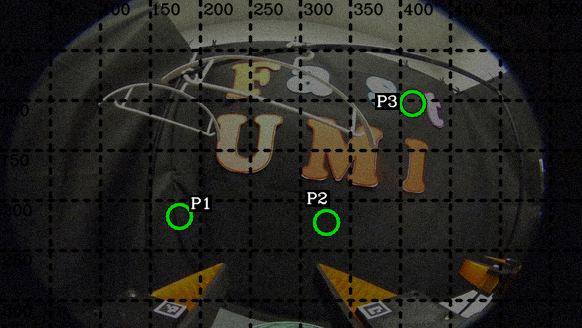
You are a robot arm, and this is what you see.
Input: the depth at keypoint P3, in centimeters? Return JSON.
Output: {"result_cm": 78.3}
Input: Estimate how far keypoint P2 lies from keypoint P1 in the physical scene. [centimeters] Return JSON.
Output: {"result_cm": 69.8}
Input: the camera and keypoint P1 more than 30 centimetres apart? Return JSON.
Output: {"result": true}
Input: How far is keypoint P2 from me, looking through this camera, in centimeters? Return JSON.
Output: {"result_cm": 72.7}
